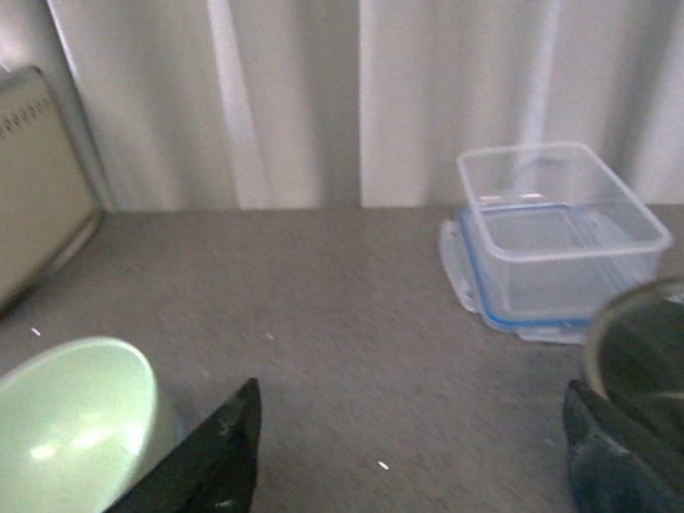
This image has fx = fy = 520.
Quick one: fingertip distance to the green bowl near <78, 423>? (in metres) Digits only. 0.280
